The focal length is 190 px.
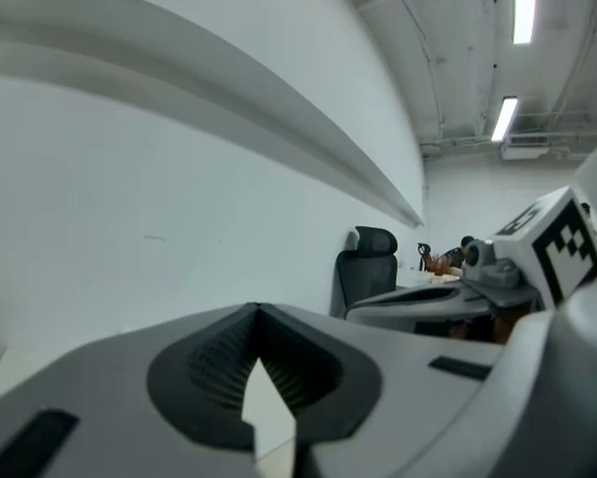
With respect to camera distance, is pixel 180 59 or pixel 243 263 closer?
pixel 180 59

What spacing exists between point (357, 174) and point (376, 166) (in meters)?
0.182

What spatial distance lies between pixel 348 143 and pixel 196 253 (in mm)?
711

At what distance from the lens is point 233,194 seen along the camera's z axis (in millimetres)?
494

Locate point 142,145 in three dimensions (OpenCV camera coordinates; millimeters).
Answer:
(-322, -191, 289)

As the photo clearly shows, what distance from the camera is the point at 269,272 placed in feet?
2.112

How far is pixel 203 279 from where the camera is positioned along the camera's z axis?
458 mm

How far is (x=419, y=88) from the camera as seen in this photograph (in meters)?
1.803

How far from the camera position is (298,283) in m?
0.785

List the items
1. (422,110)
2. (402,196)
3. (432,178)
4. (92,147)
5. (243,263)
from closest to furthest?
(92,147) → (243,263) → (402,196) → (422,110) → (432,178)

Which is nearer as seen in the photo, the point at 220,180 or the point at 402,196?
the point at 220,180

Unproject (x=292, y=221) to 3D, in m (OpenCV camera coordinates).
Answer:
(-0.023, -0.063, 0.709)

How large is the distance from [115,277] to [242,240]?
1.100 feet

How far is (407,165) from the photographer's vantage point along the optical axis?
6.008 ft

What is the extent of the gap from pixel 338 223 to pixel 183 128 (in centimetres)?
82.1

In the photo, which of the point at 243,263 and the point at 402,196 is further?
the point at 402,196

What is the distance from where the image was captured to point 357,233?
1.167 metres

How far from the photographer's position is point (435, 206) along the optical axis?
406.3cm

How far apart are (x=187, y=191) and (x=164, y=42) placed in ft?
1.147

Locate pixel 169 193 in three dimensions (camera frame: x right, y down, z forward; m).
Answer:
(-0.285, -0.096, 0.358)

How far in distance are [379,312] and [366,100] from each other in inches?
43.15

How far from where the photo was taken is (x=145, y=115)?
0.276m

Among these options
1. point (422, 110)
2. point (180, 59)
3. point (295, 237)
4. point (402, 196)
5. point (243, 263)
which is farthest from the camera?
point (422, 110)
